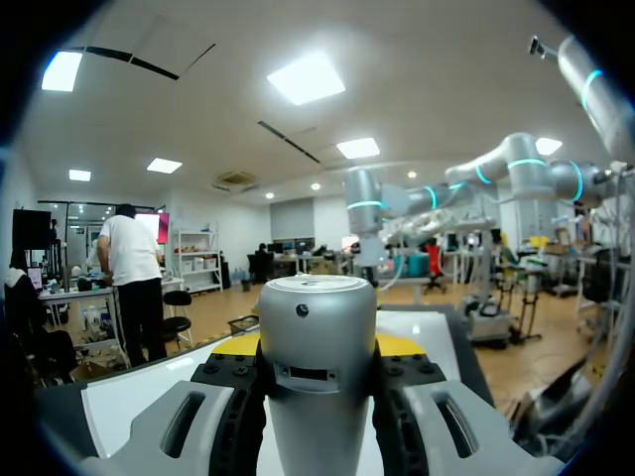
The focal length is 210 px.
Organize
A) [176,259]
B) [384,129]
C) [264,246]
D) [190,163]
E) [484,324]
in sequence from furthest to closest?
[264,246] → [176,259] → [190,163] → [384,129] → [484,324]

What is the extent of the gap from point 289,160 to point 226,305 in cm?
290.0

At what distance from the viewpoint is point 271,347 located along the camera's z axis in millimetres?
75

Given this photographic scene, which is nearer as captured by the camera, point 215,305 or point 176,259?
point 215,305

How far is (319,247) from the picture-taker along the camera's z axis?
5479mm

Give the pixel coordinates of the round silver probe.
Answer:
(317, 347)

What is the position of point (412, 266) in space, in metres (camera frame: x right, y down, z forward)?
(0.724, 0.169, 1.589)

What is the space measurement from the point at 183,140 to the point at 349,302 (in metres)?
3.38

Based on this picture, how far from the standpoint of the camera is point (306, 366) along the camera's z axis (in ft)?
0.23

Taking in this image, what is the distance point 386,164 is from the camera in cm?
376.1

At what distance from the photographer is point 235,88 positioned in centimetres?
156.8

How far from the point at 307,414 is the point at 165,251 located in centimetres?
535.5

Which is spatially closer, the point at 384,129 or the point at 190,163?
the point at 384,129

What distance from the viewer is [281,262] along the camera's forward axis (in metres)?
5.83

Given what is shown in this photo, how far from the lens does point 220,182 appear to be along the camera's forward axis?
4.32 m

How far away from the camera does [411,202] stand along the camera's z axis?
1.970 ft

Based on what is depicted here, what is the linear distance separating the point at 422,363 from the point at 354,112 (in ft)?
9.06

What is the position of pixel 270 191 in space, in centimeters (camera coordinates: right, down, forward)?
(-134.7, -138.4, 519.8)
